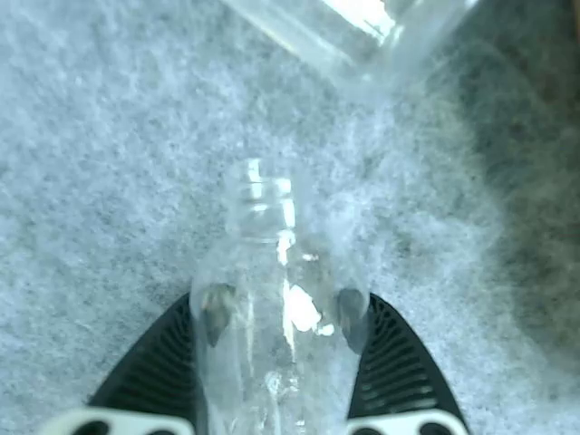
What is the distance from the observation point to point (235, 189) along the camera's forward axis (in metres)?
0.10

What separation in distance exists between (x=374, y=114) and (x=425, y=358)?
57mm

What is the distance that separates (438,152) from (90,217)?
0.304ft

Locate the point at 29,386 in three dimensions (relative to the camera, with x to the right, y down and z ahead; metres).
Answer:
(-0.092, 0.057, 0.138)

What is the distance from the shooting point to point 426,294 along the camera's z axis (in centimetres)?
11.7

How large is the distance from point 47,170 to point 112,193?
0.056ft

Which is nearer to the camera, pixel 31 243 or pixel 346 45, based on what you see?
pixel 346 45

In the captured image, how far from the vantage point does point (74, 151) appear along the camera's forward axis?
103 mm

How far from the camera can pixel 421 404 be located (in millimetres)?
80

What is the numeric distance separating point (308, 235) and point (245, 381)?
0.04 m

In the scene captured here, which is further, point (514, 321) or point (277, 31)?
point (514, 321)

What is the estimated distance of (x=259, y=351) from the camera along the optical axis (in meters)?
0.10

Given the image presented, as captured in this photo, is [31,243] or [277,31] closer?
[277,31]

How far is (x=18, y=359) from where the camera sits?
134mm

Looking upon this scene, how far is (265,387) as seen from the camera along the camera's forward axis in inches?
3.93

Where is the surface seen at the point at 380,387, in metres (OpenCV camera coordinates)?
(0.017, 0.036, 0.086)

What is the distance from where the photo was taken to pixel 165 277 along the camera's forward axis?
118mm

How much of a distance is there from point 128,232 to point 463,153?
9.0 centimetres

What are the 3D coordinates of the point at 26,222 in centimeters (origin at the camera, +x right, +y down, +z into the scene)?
(-7.5, 0.1, 11.3)

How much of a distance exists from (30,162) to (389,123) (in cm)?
9.1

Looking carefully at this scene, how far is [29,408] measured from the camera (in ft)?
0.47
